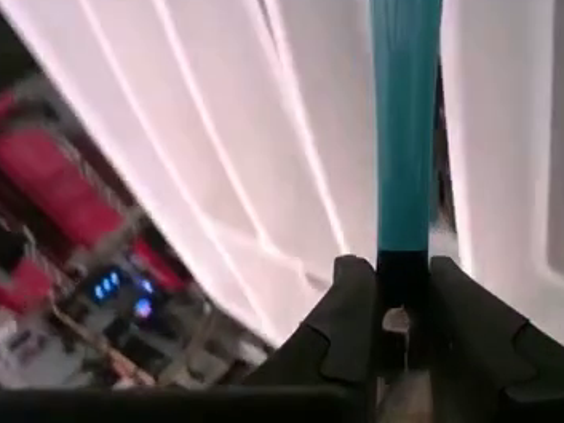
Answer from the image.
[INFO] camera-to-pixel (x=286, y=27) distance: 17.7 centimeters
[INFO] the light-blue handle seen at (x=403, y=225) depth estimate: 9.0 centimeters
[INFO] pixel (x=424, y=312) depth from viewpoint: 8.9 centimeters
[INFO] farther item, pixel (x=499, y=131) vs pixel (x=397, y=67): pixel (x=499, y=131)
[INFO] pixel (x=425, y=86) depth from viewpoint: 8.0 centimeters
